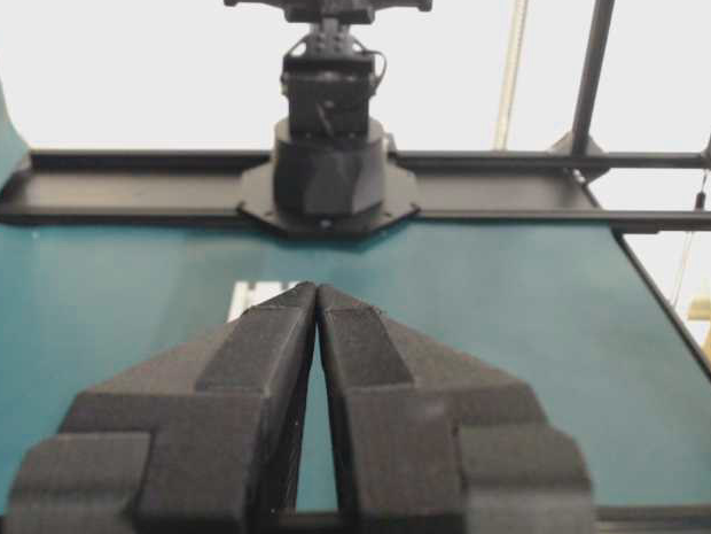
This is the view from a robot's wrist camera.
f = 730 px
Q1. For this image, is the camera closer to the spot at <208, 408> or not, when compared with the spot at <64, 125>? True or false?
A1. True

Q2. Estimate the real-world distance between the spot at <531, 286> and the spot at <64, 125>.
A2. 75.4 cm

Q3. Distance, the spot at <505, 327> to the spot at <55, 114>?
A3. 77.5 cm

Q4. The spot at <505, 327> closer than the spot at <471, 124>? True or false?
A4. True

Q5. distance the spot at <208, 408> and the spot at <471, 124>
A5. 109.8 cm

